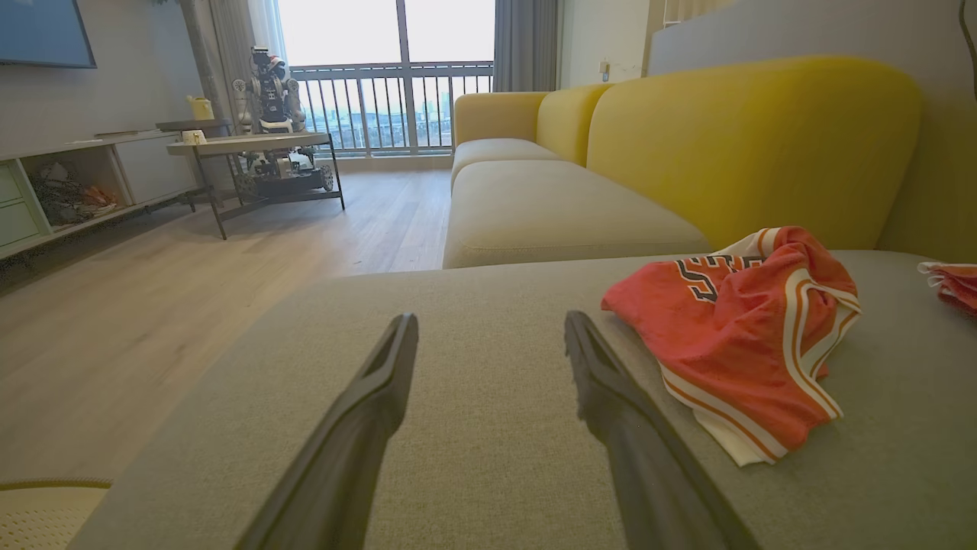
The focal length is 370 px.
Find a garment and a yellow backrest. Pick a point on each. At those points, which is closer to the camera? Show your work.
Garment: pixel (741, 314), depth ≈ 28.5 cm
Yellow backrest: pixel (765, 143), depth ≈ 69.4 cm
Depths: 28.5 < 69.4
Closer: garment
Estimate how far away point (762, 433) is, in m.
0.244
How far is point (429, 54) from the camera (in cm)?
366.7
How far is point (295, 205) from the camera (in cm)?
254.2
